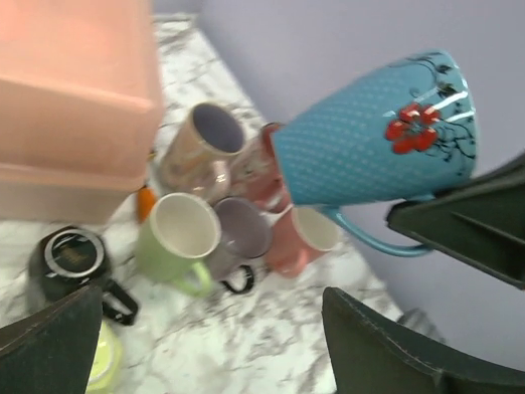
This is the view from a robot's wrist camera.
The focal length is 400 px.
Suppose the camera were aimed squarely at the pink mug at (305, 235). Which way, right or left, should it pan to center the light green mug at (180, 231)?
(a) left (b) right
Answer: a
If the frame were rotated by two half-turns, where would the light green mug at (180, 231) sit relative to the pink mug at (305, 235), left or right?
(a) left (b) right
Answer: a
